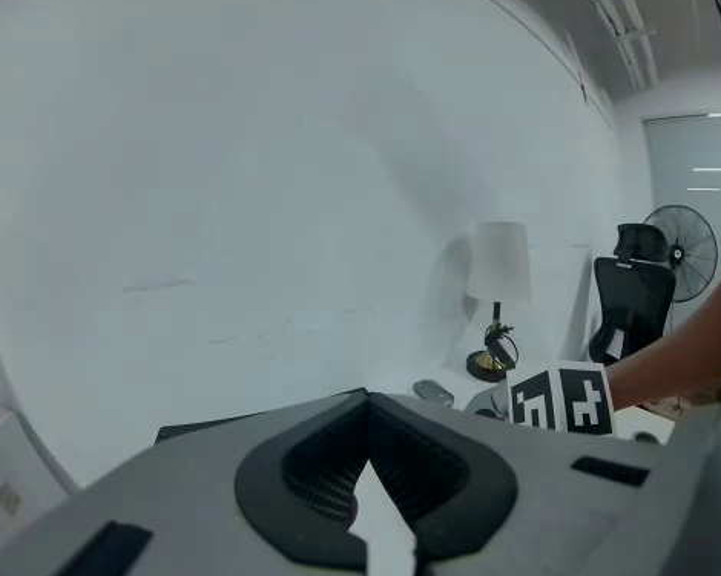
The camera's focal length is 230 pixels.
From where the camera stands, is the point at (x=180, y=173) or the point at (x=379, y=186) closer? The point at (x=180, y=173).
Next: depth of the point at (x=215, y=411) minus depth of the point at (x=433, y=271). Roughly -5.6 in.
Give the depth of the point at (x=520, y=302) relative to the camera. Roughly 18.7 in.
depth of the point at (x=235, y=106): Roughly 12.5 in.
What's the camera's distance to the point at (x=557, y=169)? Roughly 28.6 in.
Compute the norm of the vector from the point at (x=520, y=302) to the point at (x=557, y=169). Roughly 29.5 in.
